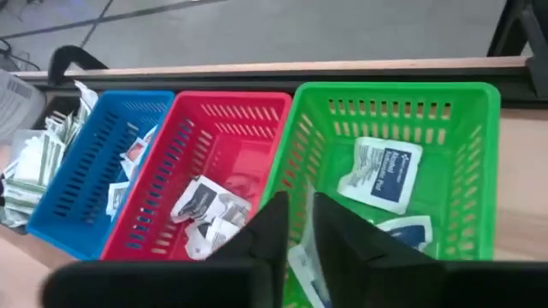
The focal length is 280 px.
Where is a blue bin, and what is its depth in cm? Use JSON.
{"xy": [69, 222], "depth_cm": 27.5}
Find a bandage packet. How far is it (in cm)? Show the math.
Location: (378, 183)
Opposite edges: (370, 204), (388, 140)
Size in pixels = sqrt((388 - 370)**2 + (204 - 140)**2) = 66 px
Physical size ~ 4.8 cm
Distance = focal length * physical size / size in pixels = 280 * 4.8 / 66 = 20.4 cm
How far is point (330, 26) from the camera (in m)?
1.47
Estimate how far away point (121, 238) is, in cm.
20.8
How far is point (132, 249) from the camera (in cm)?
21.5
